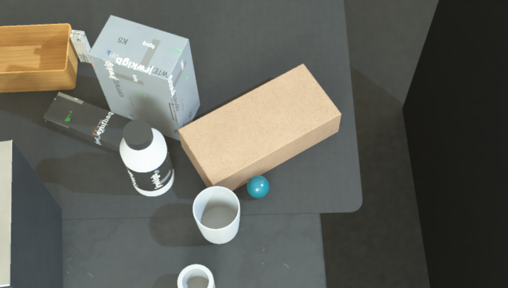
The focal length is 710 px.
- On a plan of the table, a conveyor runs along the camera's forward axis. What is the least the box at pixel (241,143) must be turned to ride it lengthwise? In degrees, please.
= 61
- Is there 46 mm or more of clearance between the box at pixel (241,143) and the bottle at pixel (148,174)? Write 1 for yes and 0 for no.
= 0
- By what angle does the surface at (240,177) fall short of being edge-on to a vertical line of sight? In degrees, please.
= 0
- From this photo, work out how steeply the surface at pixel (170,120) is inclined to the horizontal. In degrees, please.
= 90
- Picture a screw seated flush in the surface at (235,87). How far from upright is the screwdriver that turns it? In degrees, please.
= 0
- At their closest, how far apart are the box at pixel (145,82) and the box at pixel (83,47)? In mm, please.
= 62
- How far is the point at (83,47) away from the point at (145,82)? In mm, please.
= 164
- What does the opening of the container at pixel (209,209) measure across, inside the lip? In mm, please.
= 48
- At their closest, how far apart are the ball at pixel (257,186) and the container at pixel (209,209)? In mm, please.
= 25
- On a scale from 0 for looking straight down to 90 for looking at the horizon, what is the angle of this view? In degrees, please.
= 27
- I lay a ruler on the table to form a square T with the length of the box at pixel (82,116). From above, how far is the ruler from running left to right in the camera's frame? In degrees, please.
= 64
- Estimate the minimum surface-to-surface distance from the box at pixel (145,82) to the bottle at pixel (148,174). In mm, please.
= 29
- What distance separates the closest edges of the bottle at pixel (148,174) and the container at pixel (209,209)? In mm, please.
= 50
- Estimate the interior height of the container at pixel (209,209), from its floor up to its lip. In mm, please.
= 50
